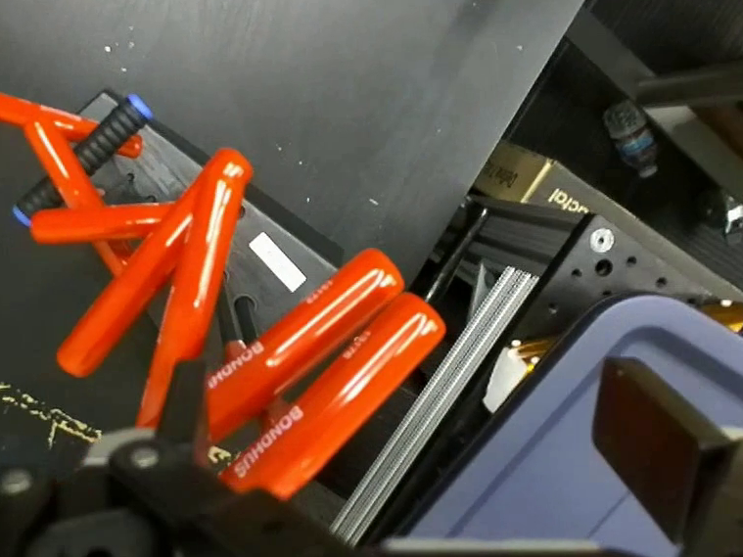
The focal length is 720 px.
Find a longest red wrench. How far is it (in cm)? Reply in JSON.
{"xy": [341, 396], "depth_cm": 21.1}
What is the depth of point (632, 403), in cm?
14.3
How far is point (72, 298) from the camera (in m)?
0.509
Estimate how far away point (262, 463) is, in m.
0.211
